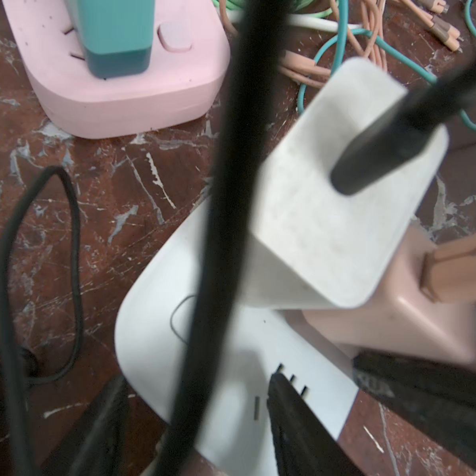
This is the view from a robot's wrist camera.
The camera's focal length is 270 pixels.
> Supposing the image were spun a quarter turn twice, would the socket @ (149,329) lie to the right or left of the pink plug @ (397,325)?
right
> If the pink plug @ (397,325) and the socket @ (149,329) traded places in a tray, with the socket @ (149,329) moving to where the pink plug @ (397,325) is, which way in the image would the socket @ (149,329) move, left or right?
right
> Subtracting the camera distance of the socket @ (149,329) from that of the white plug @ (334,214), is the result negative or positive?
negative
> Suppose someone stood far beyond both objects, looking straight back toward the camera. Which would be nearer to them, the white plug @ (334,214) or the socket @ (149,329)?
the socket
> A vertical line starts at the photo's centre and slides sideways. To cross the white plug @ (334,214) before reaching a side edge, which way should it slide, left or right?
right
